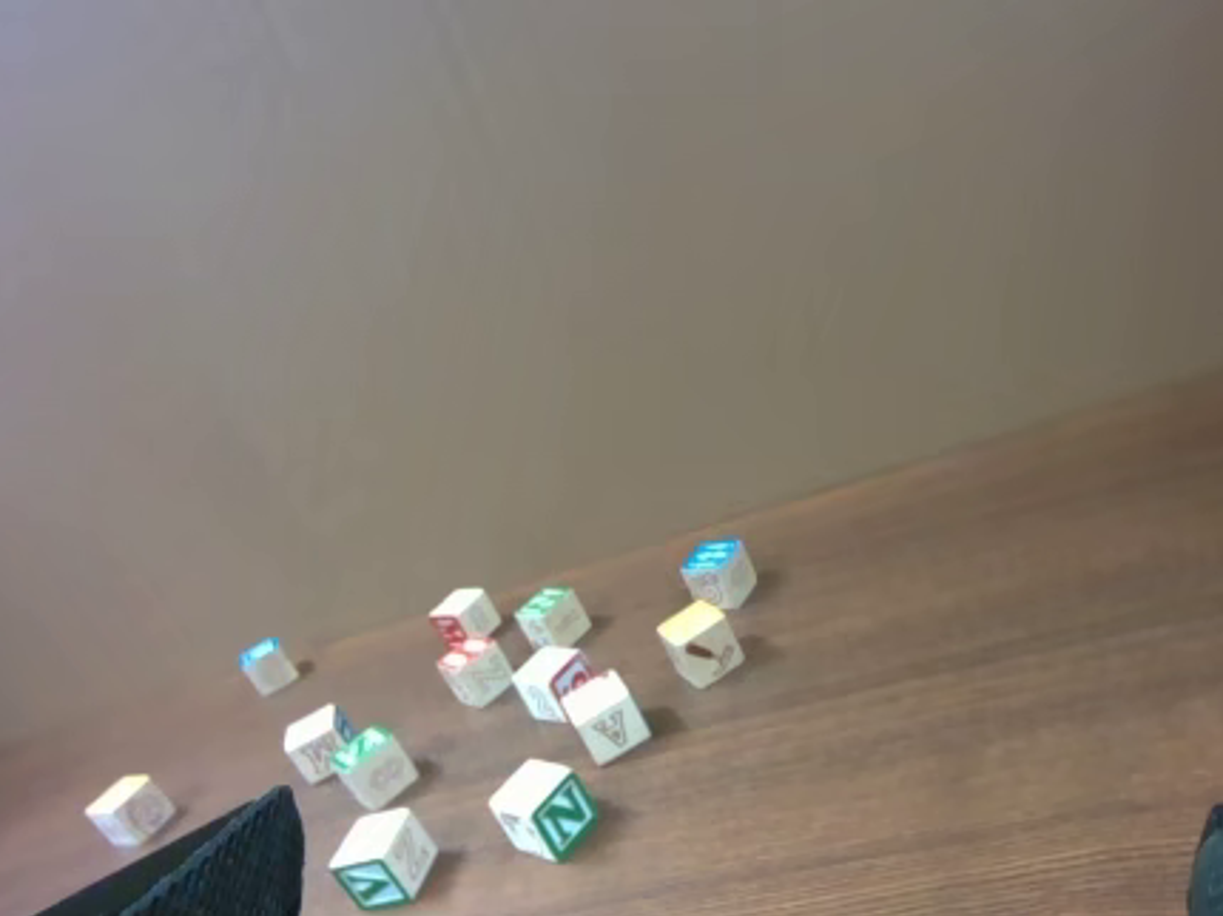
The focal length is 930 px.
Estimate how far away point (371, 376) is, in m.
0.635
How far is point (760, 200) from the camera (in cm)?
55.5
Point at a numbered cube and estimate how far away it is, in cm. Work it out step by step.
Pixel: (544, 809)
Opposite edges: (511, 776), (578, 842)
Size in pixels = sqrt((578 - 511)^2 + (842 - 776)^2) = 94 px
True size ≈ 4.2 cm
Depth = focal length * true size / size in pixels = 930 * 4.2 / 94 = 41.6 cm
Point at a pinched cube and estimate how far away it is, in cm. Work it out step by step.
Pixel: (695, 635)
Opposite edges: (680, 611), (722, 675)
Size in pixels = sqrt((722 - 680)^2 + (675 - 611)^2) = 77 px
True size ≈ 4.0 cm
Depth = focal length * true size / size in pixels = 930 * 4.0 / 77 = 48.3 cm
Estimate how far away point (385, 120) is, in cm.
55.6
